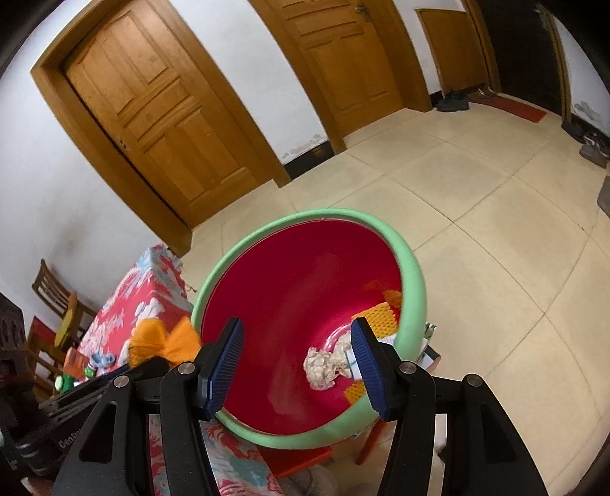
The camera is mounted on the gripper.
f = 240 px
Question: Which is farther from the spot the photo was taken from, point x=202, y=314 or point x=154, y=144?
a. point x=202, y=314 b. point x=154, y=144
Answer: b

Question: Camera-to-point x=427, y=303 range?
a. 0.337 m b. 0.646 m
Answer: b

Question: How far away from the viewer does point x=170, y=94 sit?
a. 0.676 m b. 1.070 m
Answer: b

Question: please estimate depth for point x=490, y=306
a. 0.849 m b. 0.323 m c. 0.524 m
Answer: c

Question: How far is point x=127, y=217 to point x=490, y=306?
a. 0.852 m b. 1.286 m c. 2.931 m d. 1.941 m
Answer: d

